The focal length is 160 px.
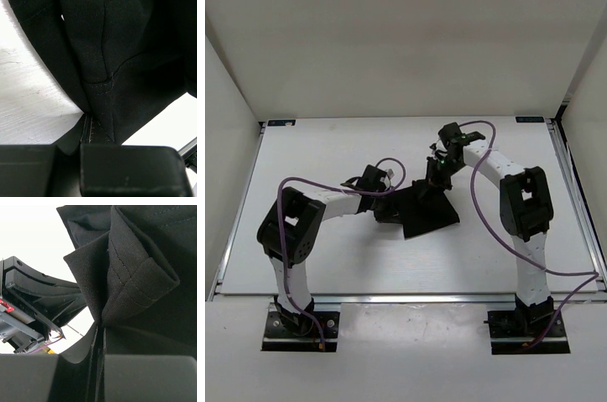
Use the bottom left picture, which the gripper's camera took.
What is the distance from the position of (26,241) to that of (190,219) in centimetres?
27.6

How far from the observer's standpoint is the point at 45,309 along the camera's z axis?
0.21 meters

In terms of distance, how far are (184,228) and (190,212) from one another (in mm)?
11

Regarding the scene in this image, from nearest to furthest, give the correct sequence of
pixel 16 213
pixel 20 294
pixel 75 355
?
pixel 75 355 < pixel 20 294 < pixel 16 213

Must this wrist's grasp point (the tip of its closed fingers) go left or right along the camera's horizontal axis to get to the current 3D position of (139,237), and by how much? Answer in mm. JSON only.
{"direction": "right", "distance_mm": 24}

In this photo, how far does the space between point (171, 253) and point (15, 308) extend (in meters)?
0.15

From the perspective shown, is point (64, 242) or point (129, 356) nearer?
point (129, 356)

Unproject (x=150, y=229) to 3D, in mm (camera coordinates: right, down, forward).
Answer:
(40, -56, 120)

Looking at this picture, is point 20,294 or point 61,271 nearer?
point 20,294

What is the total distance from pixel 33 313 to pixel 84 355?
0.14 meters

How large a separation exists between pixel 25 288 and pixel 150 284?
0.13m

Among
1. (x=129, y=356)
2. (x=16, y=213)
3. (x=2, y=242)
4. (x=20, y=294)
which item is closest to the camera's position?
(x=129, y=356)

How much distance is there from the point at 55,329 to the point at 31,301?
0.192 feet

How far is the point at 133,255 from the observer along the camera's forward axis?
0.10 m

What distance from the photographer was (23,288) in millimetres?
167

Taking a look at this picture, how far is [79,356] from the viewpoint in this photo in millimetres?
68

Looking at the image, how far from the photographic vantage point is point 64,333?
1.881 feet

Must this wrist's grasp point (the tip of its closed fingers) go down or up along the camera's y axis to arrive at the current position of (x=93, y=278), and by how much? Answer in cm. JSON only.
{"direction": "up", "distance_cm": 3.9}

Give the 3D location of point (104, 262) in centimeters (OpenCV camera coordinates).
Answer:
(0.5, -3.3, 13.0)

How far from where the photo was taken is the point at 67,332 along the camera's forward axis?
1.784ft

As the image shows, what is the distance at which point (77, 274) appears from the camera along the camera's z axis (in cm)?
12.9

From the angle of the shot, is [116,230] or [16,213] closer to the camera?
[116,230]

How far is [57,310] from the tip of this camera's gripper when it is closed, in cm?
9.1

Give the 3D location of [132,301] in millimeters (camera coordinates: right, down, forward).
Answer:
(24, -1, 113)

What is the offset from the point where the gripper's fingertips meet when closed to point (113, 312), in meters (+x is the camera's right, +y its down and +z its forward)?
(0.008, -0.012, -0.024)

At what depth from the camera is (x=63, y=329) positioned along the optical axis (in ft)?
1.79

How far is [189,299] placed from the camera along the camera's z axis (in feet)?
0.43
